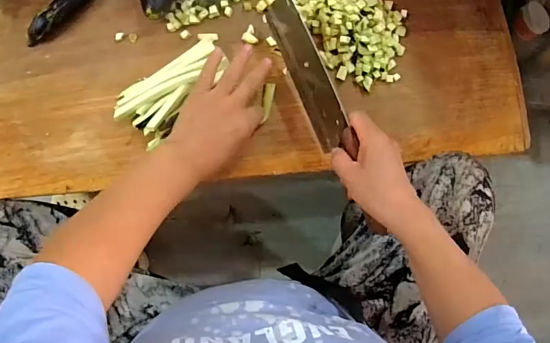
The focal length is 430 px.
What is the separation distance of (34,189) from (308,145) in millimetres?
361

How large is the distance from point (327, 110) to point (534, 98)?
635 millimetres

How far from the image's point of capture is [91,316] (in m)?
0.280

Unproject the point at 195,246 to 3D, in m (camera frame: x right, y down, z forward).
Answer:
(-0.162, 0.157, 0.863)

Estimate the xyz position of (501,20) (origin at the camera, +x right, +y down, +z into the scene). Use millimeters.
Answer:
(366, -233, 576)

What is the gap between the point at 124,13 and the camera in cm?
52.9

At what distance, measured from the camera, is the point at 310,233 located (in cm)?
88.8

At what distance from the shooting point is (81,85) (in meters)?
0.507

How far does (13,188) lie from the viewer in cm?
49.2

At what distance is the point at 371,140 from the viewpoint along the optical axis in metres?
0.414

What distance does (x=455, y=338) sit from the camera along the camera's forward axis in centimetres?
34.7

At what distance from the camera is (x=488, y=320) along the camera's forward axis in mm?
336

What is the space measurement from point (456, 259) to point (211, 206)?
0.582 meters

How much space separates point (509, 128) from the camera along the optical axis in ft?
1.852

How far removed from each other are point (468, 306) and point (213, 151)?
293mm

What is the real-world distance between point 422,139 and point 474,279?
24.1cm

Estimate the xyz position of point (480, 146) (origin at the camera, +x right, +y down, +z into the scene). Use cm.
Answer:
(29.7, -3.6, 56.0)
